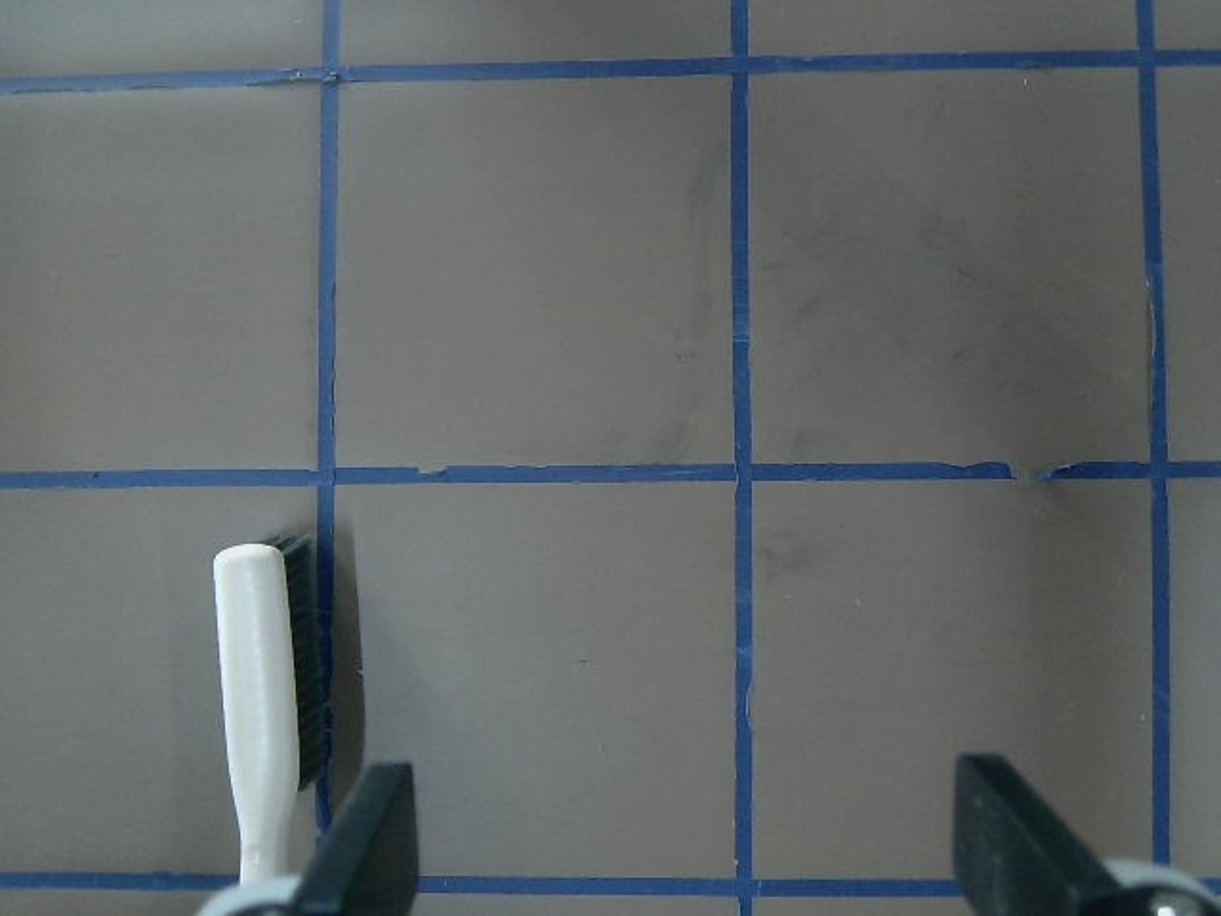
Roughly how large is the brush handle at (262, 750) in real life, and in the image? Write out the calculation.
Physical size ~ 17.3 cm
Edge pixels: (248, 544), (272, 877)
Apparent size = sqrt((272 - 248)**2 + (877 - 544)**2) = 334 px
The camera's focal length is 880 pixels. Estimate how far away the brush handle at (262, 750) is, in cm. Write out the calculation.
Depth = focal length * physical size / apparent size = 880 * 17.3 / 334 = 45.6 cm
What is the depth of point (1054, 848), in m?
0.115
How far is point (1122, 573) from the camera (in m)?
0.501
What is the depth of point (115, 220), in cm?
52.2
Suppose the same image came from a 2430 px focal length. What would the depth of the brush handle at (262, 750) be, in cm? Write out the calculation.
Depth = focal length * physical size / apparent size = 2430 * 17.3 / 334 = 125.9 cm
